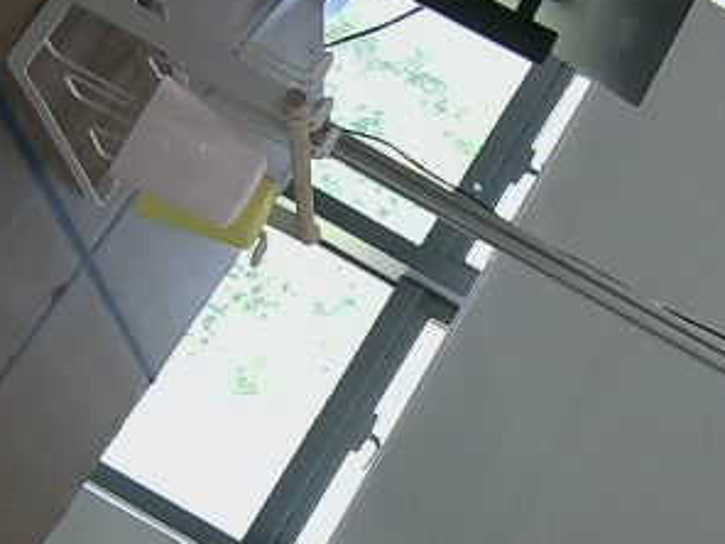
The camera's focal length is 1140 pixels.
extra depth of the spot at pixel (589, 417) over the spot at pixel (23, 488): 4.7 ft
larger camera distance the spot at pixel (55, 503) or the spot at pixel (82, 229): the spot at pixel (55, 503)
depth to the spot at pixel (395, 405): 9.2 ft
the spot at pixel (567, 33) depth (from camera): 4.5 ft
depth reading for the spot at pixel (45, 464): 3.9 ft
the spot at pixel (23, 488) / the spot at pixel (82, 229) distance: 1.1 ft
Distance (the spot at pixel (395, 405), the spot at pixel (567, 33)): 5.2 ft
